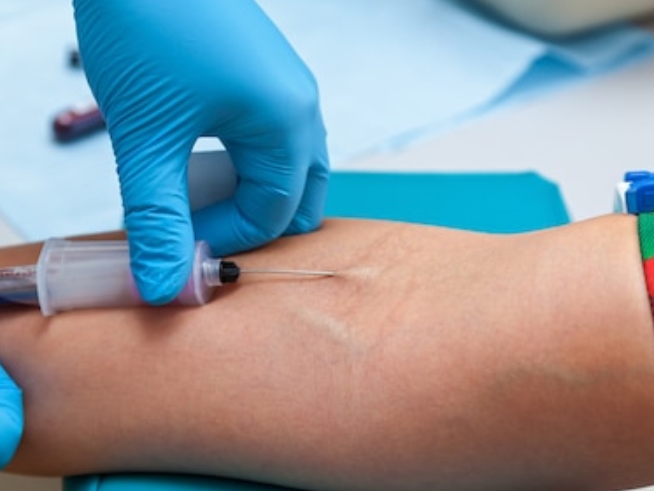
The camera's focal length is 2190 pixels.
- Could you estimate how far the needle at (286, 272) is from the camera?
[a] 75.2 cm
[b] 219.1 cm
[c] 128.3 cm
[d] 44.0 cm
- a
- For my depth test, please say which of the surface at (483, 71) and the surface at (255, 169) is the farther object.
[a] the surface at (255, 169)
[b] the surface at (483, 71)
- b
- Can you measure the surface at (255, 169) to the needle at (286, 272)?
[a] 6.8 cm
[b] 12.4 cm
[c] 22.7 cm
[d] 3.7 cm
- d
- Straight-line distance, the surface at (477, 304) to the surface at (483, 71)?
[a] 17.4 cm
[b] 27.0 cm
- b
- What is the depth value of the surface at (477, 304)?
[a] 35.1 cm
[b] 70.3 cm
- b
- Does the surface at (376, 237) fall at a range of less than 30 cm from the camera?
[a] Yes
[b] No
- b
